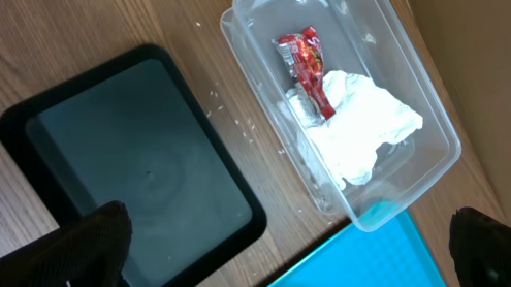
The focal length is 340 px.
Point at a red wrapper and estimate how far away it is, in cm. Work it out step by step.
Location: (298, 45)
Edge pixels: (295, 33), (322, 114)
Size in pixels = sqrt((322 - 295)^2 + (114 - 33)^2) = 85 px
Real size: about 12.1 cm
Distance = focal length * real size / size in pixels = 340 * 12.1 / 85 = 48.4 cm
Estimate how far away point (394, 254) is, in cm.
51.5
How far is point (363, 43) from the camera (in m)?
0.508
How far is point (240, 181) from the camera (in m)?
0.446
